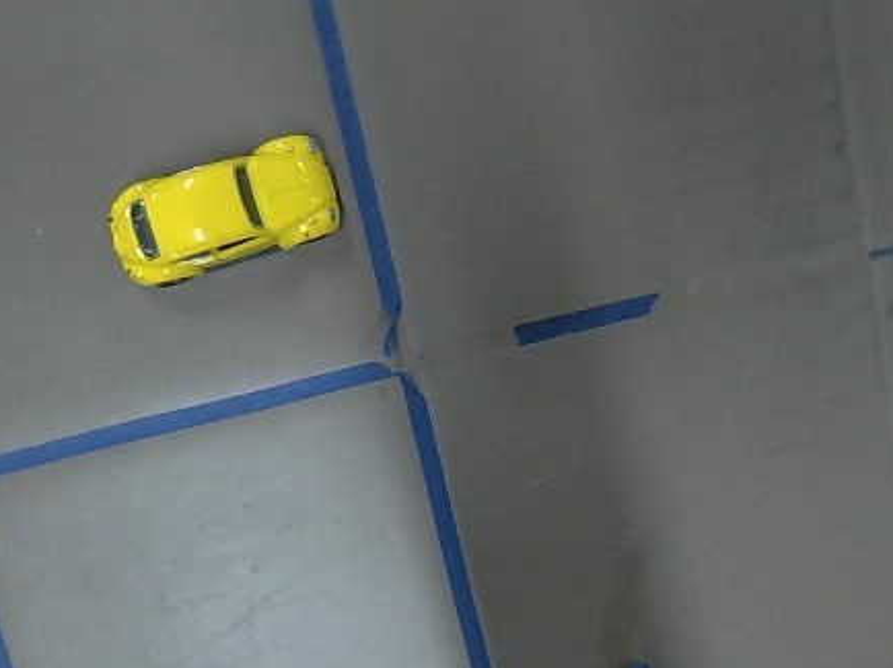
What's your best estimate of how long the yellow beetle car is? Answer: around 4.1 inches
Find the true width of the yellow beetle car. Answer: My estimate is 1.7 inches.
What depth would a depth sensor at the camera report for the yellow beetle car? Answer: Somewhere near 16.7 inches.
